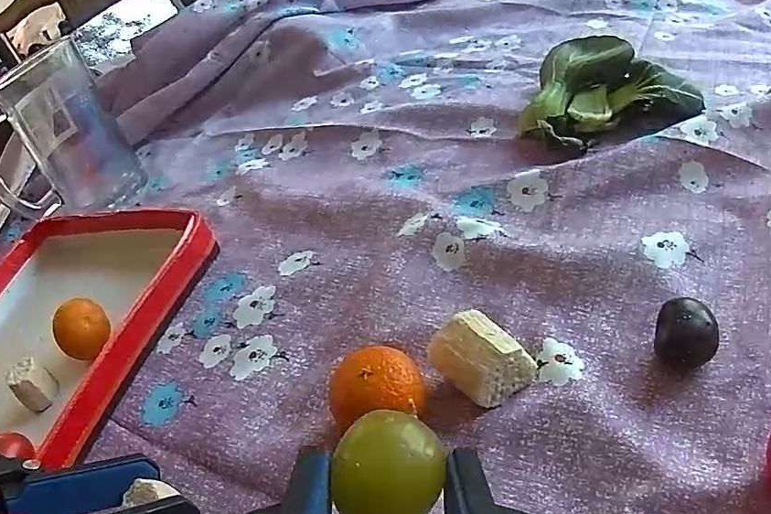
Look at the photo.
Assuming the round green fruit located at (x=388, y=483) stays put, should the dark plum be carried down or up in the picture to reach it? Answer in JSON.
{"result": "down"}
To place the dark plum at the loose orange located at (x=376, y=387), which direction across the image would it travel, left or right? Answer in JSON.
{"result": "left"}
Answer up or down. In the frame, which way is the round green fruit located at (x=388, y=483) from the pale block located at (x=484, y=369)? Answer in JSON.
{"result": "down"}
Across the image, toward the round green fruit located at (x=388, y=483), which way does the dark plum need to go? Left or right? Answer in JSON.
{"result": "left"}
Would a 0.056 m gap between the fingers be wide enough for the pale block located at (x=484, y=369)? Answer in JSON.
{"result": true}
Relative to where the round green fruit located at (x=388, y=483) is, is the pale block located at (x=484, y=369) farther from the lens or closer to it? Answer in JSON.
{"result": "farther"}
